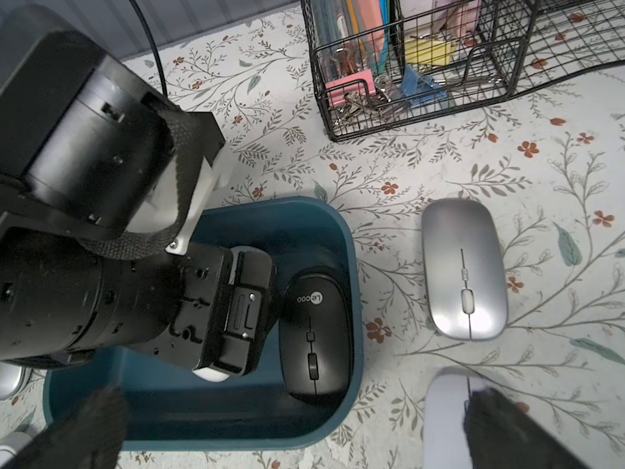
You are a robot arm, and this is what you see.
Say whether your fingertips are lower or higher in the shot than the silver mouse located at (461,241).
lower
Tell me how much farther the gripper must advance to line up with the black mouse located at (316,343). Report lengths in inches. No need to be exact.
5 in
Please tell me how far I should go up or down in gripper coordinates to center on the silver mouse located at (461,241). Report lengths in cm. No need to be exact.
7 cm down
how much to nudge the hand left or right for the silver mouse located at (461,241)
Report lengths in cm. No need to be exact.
13 cm to the right
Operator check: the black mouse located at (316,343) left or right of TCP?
right
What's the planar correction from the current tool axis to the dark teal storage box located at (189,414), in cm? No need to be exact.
9 cm to the left, 19 cm down
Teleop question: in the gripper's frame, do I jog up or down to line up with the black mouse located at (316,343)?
down
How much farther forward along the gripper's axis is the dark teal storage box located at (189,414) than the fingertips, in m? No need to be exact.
0.13 m
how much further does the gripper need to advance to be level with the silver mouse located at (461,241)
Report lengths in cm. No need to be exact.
18 cm
